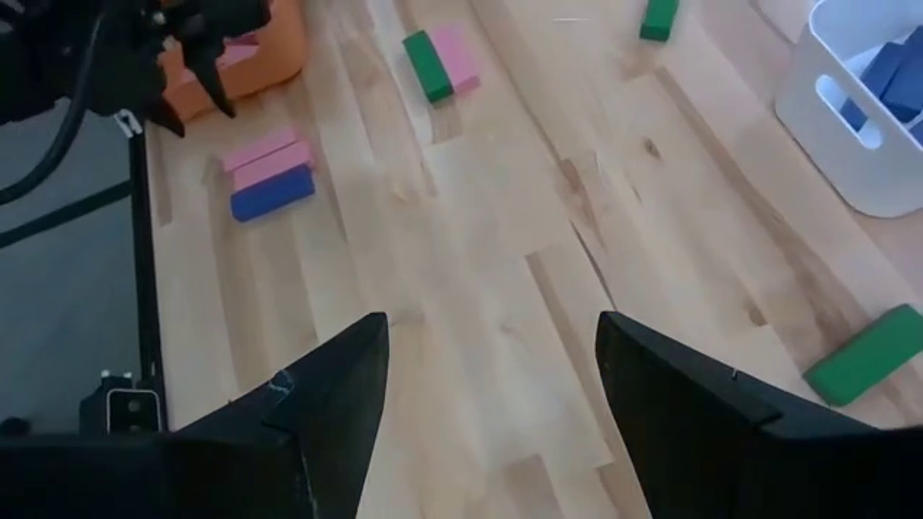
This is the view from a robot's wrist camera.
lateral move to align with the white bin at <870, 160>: Right by 10 inches.
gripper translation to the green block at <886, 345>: Right by 10 inches, then down by 4 inches, then forward by 6 inches.
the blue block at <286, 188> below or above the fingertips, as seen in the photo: Above.
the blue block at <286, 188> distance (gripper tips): 14 inches.
